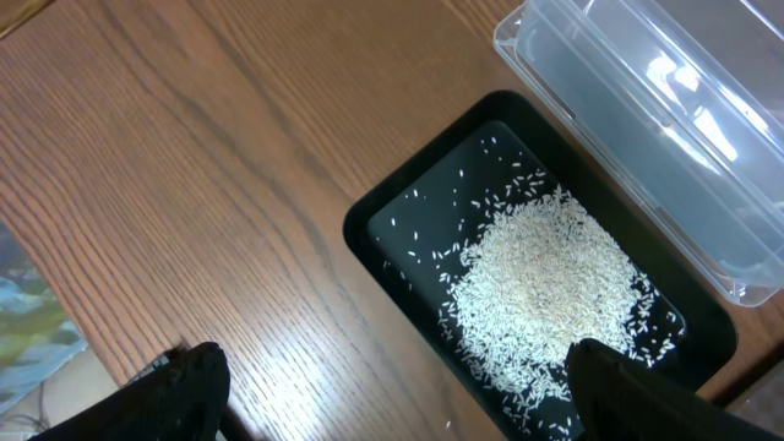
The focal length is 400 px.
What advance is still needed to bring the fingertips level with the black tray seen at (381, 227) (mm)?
Roughly 239 millimetres.
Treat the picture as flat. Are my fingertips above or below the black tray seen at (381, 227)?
The fingertips appear below the black tray seen at (381, 227) in the picture.
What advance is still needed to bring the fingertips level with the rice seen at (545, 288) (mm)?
Roughly 207 millimetres.
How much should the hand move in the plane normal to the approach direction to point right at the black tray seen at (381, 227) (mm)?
You'd move 11 millimetres left and 86 millimetres down.
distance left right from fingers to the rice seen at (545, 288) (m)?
That's 0.128 metres right.
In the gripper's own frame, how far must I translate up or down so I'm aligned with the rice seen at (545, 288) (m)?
Move the gripper 0.127 metres down.
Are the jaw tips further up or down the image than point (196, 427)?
In the image, the jaw tips appear further up.
